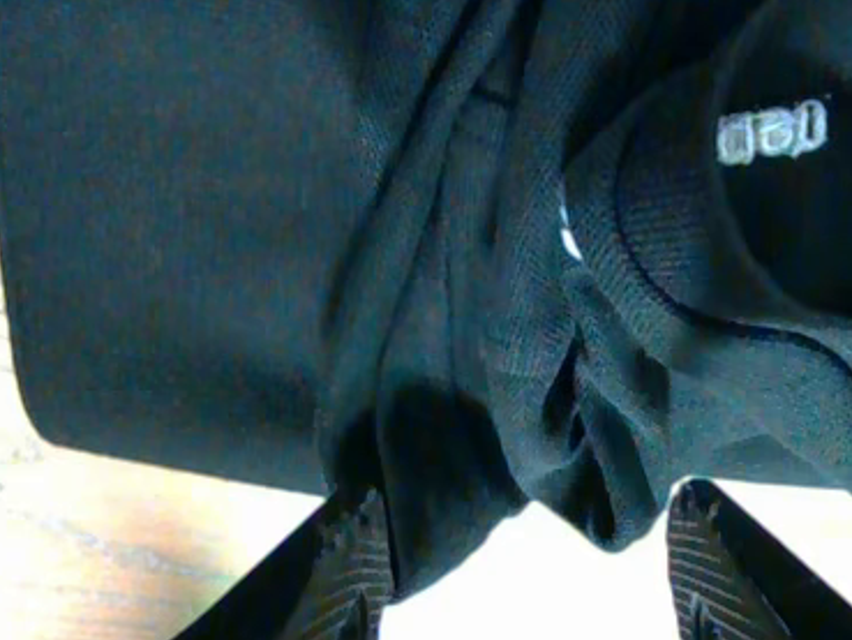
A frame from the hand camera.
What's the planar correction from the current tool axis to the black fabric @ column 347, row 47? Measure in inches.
Move the gripper 1.1in left and 1.9in up.
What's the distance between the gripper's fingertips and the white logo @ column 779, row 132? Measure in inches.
About 2.7in straight-line.
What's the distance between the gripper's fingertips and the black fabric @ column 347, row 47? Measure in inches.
About 3.0in straight-line.
